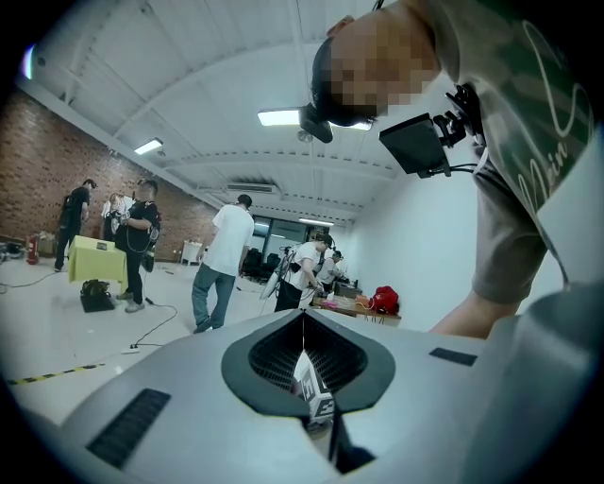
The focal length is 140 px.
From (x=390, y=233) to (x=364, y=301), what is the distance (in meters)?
1.14

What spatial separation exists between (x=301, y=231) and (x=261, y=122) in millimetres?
3765

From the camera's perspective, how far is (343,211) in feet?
13.62

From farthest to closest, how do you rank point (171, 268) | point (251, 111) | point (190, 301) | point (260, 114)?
1. point (171, 268)
2. point (190, 301)
3. point (251, 111)
4. point (260, 114)

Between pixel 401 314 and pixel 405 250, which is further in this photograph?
pixel 405 250

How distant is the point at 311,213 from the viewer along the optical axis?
4784mm

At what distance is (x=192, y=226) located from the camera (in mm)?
4443

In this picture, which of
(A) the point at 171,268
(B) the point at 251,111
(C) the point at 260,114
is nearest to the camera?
(C) the point at 260,114

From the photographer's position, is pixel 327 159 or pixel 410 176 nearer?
pixel 410 176

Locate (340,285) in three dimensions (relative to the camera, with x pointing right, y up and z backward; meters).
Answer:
(0.852, -0.976, -2.989)

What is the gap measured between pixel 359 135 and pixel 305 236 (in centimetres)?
355.9

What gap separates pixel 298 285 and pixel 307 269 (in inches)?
8.64

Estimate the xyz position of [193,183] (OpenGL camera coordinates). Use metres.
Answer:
(-3.574, 1.885, -3.955)

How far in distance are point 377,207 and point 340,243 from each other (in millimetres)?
2274

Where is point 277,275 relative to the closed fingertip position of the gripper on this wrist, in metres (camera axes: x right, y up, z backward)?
(-0.289, -0.374, -1.586)

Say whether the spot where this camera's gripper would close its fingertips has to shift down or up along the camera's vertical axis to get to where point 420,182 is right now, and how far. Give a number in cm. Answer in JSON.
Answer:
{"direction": "up", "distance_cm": 73.8}

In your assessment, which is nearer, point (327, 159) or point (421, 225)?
point (421, 225)

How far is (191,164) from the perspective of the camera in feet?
8.82

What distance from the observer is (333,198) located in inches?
151.64

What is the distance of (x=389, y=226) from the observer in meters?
2.13

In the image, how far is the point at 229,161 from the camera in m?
2.53

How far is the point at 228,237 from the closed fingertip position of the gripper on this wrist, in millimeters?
1539

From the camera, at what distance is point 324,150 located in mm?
2123

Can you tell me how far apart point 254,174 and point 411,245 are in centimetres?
352.9

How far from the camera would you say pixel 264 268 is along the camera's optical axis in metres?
4.71

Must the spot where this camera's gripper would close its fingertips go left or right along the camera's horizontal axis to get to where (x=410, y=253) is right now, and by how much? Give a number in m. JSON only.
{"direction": "right", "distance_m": 1.256}

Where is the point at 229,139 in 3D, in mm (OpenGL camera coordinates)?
(-1281, 1815, -2111)
